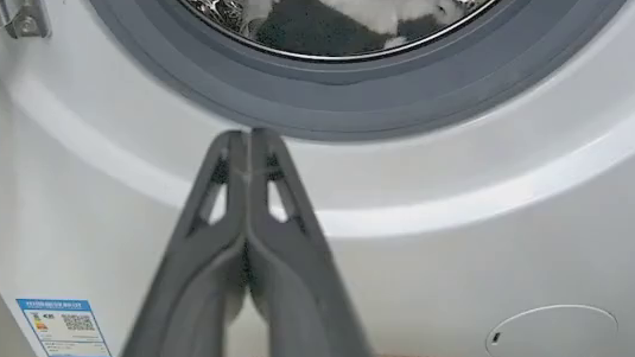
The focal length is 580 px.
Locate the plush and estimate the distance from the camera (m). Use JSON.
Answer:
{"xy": [340, 7], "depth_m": 0.478}

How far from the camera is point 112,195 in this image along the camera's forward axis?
42.1cm

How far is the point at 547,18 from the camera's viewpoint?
36.6cm

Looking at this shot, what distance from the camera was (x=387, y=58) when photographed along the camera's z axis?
17.86 inches

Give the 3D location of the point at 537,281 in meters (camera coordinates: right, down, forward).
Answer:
(0.174, 0.082, 0.500)

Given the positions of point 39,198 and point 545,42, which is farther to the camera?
point 39,198

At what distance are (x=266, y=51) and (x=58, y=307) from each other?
0.30 m

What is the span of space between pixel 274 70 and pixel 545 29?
19.1 centimetres

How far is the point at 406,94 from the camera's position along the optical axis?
15.94 inches

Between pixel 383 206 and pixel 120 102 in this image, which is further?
pixel 383 206

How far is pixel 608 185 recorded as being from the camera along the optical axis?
421mm

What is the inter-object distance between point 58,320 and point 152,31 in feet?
1.07

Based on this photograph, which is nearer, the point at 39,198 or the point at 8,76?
the point at 8,76

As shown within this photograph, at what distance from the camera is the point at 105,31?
13.74 inches

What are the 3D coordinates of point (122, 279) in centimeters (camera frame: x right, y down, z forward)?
(-16.9, 8.6, 49.3)

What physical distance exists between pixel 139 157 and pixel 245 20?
145 millimetres

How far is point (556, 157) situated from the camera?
425 millimetres

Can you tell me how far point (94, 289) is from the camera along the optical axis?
505 mm
